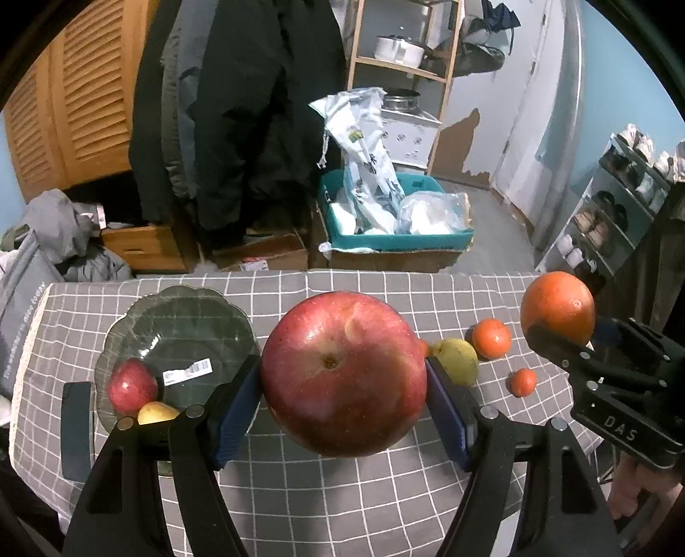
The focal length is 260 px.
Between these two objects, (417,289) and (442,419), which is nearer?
(442,419)

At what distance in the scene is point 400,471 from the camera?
242 mm

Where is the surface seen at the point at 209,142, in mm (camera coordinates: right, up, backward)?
(-247, 276, -392)

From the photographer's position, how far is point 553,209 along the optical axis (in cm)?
110.7

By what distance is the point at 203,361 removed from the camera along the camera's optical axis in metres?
0.303

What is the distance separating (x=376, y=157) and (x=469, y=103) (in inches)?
48.81

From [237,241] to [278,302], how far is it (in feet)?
1.796

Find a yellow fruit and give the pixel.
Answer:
[156,414]

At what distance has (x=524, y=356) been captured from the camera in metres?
0.371

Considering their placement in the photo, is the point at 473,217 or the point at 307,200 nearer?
the point at 307,200

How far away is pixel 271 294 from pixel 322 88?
0.464m

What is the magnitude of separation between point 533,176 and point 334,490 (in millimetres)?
1959

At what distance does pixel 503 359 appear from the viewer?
1.208 feet

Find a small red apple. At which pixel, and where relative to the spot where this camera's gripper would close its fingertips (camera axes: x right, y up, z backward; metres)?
(130,385), offset (-0.239, -0.075, -0.082)

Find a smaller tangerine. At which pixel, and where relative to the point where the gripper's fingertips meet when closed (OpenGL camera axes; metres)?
(522, 381), offset (0.272, -0.104, -0.177)

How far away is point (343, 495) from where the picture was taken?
21.1cm

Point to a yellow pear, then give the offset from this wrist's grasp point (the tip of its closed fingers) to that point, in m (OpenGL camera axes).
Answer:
(456, 361), offset (0.142, -0.054, -0.161)

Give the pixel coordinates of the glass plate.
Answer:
(180, 325)

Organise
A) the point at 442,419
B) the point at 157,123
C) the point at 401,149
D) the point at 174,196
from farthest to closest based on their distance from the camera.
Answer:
the point at 401,149, the point at 174,196, the point at 157,123, the point at 442,419

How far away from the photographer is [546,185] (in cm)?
122.2

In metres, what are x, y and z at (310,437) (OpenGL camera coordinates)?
(-0.011, -0.052, -0.082)

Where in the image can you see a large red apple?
(342, 372)

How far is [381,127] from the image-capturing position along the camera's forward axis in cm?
55.5
